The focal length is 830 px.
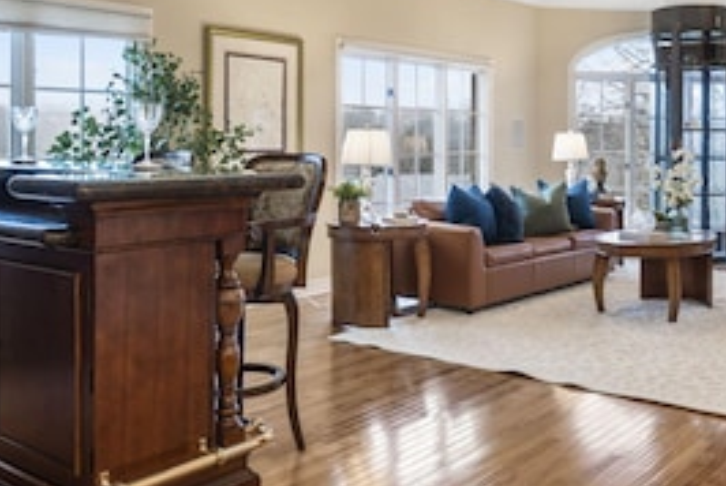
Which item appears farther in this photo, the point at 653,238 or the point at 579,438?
the point at 653,238

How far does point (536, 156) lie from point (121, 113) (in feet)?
22.9

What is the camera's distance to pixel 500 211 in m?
6.19

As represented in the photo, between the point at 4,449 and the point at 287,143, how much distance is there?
159 inches

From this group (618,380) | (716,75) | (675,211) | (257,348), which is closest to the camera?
(618,380)

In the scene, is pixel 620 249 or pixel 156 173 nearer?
pixel 156 173

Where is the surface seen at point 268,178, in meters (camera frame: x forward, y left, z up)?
(2.81, 0.30, 0.22)

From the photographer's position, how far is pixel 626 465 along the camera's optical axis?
322cm

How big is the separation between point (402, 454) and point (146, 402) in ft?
3.71

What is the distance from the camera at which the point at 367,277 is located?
5539 millimetres

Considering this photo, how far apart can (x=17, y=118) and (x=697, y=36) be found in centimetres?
650

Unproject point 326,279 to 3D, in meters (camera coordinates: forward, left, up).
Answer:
(7.26, 0.27, -0.29)

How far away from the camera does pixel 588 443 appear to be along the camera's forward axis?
3.45 m

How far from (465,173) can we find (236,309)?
617 cm

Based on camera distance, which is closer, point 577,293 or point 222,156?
point 222,156

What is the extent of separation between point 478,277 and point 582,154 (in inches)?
97.3

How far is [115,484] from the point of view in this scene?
265 centimetres

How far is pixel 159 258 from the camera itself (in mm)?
2698

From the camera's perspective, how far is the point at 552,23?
9.35 m

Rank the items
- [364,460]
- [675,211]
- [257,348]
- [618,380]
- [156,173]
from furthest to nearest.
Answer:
[675,211]
[257,348]
[618,380]
[364,460]
[156,173]

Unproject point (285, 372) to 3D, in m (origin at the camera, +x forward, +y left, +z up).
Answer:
(3.71, 0.31, -0.54)

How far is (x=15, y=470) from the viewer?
9.66ft

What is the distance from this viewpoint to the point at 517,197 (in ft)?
21.1
